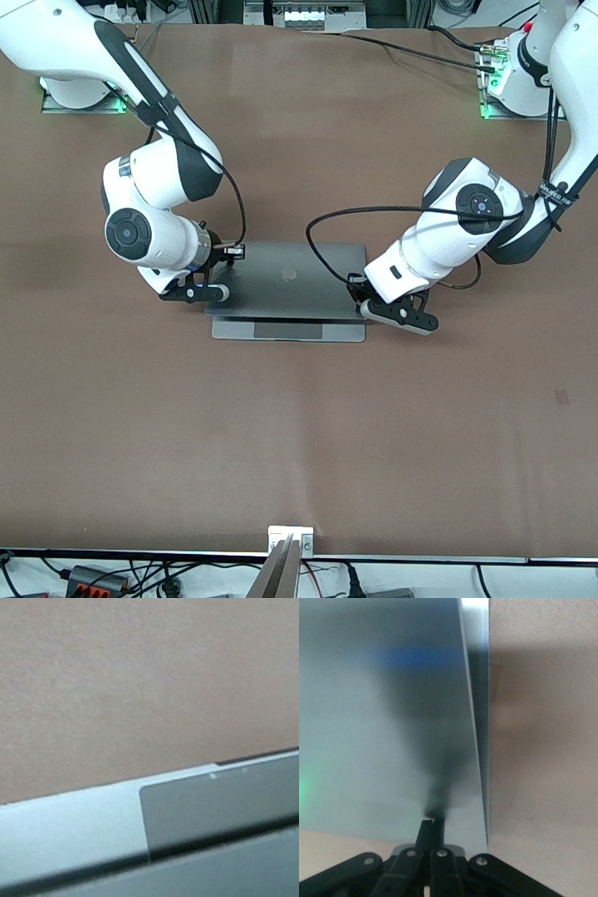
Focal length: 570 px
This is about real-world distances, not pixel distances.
### Now find how far the spot at pixel (162, 759) is from the spot at pixel (218, 642). A rough figure will do.
About 0.06 m.

### Give me the depth of the spot at pixel (240, 831). A rough figure will do.
About 0.28 m.

### The spot at pixel (255, 823) is how far from the spot at pixel (249, 729)? A rough figure will do.
About 0.05 m.

### The spot at pixel (240, 831) and the spot at pixel (31, 859): distance? A rough figure will do.
About 0.10 m.

